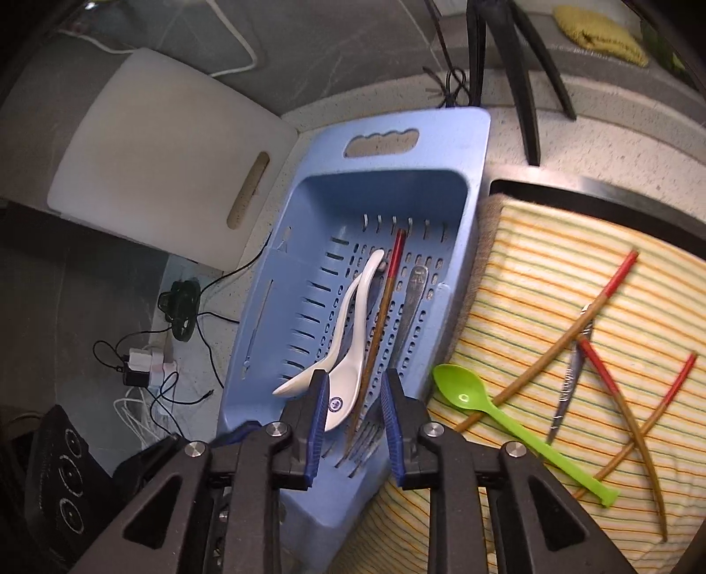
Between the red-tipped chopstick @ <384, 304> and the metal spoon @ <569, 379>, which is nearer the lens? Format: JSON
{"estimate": "metal spoon"}

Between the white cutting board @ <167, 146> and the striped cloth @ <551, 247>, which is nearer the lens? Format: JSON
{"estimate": "striped cloth"}

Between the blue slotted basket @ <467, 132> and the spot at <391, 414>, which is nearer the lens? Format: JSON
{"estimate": "spot at <391, 414>"}

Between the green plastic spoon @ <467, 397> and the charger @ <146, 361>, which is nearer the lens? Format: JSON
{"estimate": "green plastic spoon"}

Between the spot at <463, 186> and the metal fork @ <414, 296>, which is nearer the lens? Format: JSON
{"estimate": "spot at <463, 186>"}

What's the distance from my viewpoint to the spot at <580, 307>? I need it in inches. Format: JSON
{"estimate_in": 5.3}

